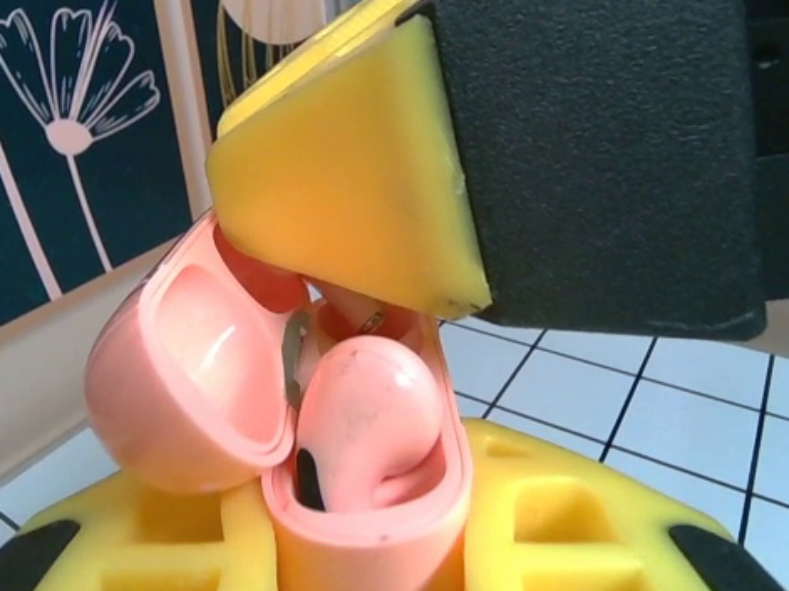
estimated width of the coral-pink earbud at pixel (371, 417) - 0.017 metres
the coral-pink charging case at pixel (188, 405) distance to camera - 0.071 metres
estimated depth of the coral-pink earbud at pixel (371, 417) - 0.076 metres
